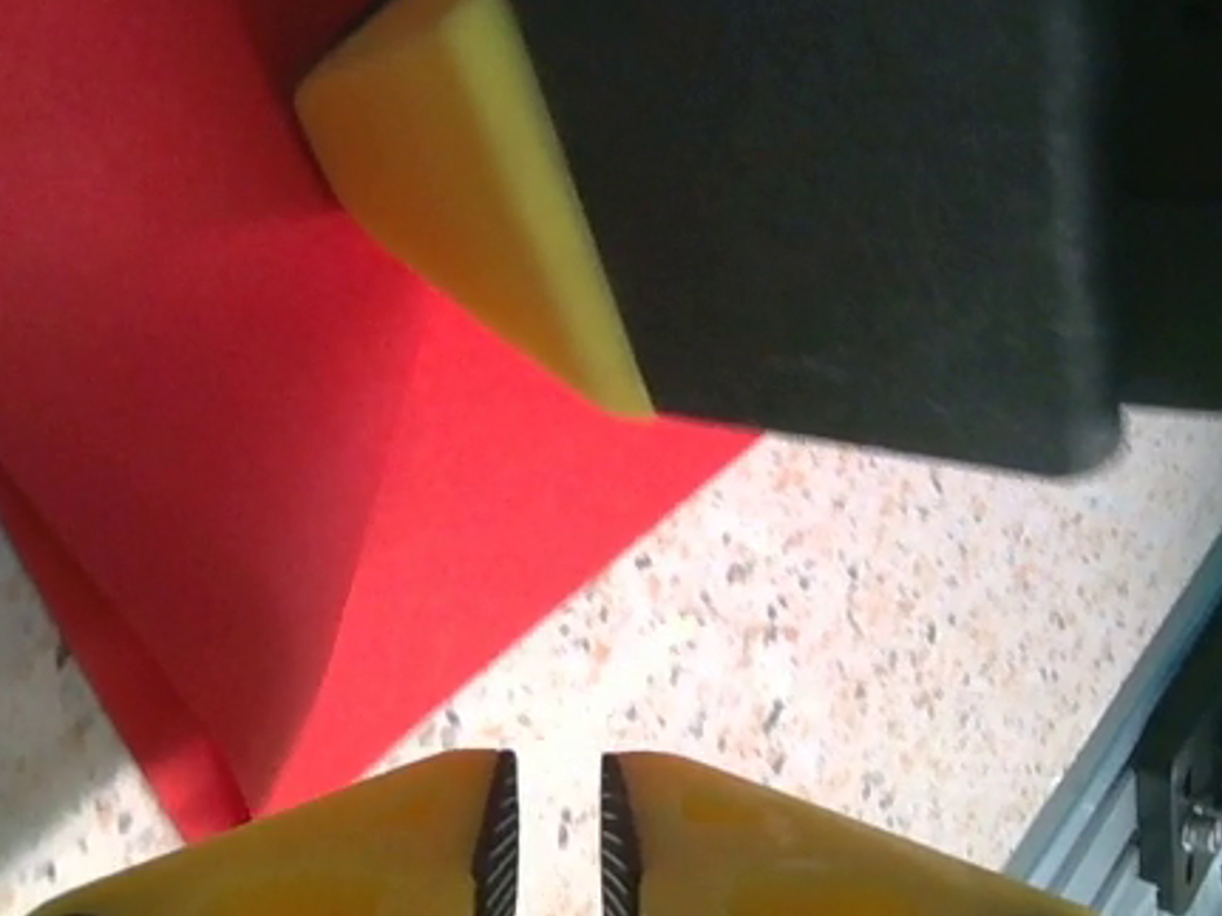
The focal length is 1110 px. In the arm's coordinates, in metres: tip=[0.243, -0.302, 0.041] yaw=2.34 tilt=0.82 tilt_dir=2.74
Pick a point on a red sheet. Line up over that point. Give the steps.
Red sheet: at (290, 497)
Going straight down, the gripper lands at: (347, 684)
Offset right in the image ≈ -0.006 m
Offset up in the image ≈ 0.021 m
Image right, in the arm's axes = (cos(yaw), sin(yaw)) = (cos(2.34), sin(2.34)) = (-0.696, 0.718)
Image up, in the arm's axes = (-sin(yaw), cos(yaw)) = (-0.718, -0.696)
Move = offset right * image right + offset up * image up = -0.006 * (-0.696, 0.718) + 0.021 * (-0.718, -0.696) = (-0.011, -0.019) m
New position = tip + move = (0.243, -0.302) + (-0.011, -0.019) = (0.232, -0.321) m
Length of the move = sqrt((-0.011)^2 + (-0.019)^2) = 0.022 m
Lined up before the move (within 0.02 m)? 0.022 >= 0.02, so no
